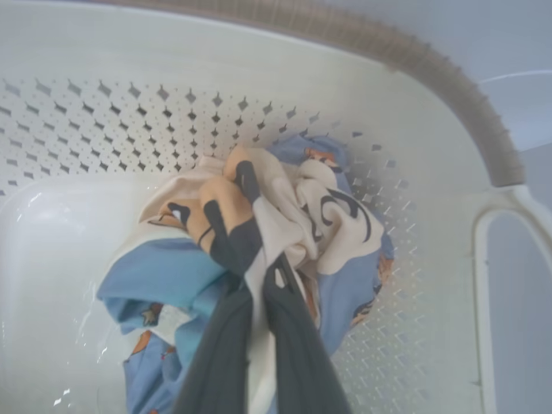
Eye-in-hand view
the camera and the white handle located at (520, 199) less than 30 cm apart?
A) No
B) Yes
B

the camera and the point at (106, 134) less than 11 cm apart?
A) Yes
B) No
B

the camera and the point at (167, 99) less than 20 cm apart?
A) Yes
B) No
A

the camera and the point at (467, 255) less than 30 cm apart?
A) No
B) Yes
B

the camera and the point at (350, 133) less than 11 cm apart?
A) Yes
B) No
B

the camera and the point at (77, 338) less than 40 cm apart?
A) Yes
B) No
A

